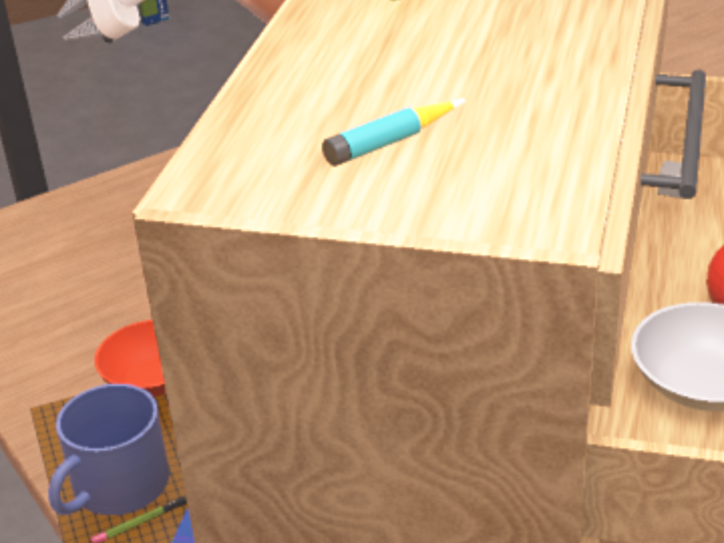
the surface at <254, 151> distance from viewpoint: 746 mm
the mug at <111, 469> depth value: 1092 mm
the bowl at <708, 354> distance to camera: 896 mm
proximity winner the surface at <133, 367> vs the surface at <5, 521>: the surface at <133, 367>
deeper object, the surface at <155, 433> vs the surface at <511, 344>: the surface at <155, 433>
